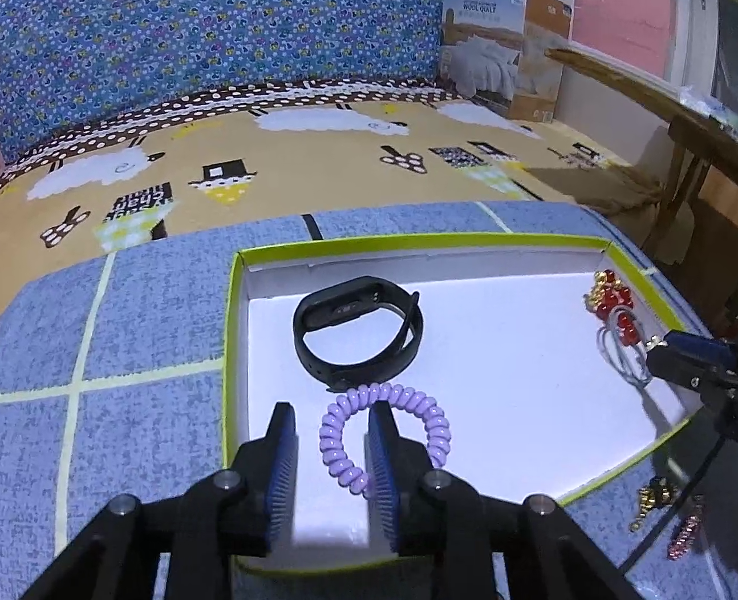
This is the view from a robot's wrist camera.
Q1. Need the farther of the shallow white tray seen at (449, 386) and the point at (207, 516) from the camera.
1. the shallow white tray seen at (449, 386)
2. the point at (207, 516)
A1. 1.

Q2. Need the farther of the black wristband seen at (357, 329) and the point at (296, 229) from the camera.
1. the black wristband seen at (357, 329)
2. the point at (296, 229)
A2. 2.

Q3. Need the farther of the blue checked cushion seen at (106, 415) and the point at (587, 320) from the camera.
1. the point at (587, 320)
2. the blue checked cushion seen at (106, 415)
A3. 1.

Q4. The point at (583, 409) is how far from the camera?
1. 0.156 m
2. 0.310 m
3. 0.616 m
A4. 1.

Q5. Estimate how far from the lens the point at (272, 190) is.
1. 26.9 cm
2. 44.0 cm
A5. 2.

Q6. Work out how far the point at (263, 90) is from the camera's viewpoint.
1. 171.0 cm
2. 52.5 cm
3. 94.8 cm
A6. 3.

